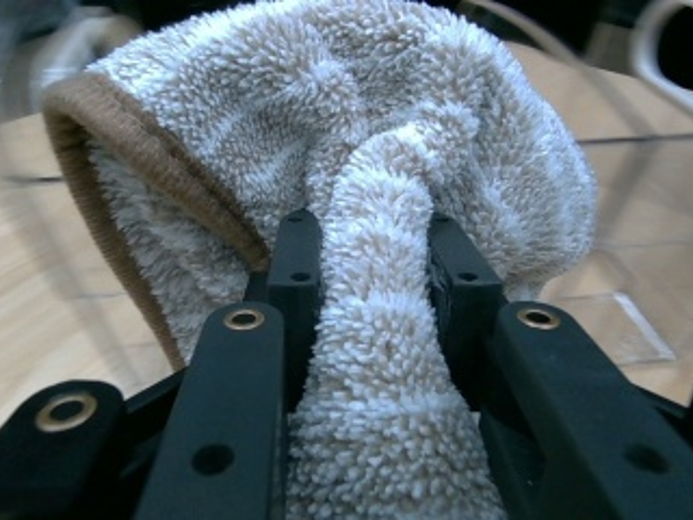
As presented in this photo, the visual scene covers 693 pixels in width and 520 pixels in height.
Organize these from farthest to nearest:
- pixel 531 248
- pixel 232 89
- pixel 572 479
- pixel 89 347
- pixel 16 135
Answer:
pixel 16 135, pixel 89 347, pixel 531 248, pixel 232 89, pixel 572 479

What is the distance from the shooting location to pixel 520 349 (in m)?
0.068

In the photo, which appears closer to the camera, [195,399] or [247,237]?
[195,399]

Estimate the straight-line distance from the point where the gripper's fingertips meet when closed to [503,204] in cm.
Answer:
3.5

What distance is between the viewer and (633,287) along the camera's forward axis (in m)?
0.260

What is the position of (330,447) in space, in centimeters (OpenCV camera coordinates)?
(-0.2, 2.8, 7.1)

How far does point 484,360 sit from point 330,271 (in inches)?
1.25

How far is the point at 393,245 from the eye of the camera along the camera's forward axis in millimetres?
91

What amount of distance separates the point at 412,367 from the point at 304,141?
6.0 cm

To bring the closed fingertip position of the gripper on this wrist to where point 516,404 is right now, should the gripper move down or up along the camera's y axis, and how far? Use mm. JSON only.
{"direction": "down", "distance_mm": 19}

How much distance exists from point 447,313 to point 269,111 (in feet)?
0.193

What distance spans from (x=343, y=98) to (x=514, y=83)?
0.127ft

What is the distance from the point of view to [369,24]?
10.1 centimetres

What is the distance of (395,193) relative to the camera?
0.098 meters

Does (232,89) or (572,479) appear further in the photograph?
(232,89)

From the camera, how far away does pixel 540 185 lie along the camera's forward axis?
11.4cm

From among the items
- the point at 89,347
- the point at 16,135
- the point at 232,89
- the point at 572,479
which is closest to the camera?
the point at 572,479

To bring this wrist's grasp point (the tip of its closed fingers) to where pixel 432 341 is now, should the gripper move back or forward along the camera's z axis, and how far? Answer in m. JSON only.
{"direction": "back", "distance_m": 0.029}

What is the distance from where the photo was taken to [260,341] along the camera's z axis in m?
0.069

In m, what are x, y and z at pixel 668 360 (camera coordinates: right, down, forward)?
(0.153, 0.048, 0.226)

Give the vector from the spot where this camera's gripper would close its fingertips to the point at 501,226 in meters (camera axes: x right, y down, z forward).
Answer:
(0.031, -0.010, 0.005)

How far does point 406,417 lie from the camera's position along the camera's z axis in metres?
0.073

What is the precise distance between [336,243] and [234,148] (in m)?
0.032

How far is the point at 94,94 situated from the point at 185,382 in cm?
6.8

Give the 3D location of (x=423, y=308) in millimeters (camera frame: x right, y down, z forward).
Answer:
(14, 9, 86)

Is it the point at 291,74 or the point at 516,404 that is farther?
the point at 291,74

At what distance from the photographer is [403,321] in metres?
0.082
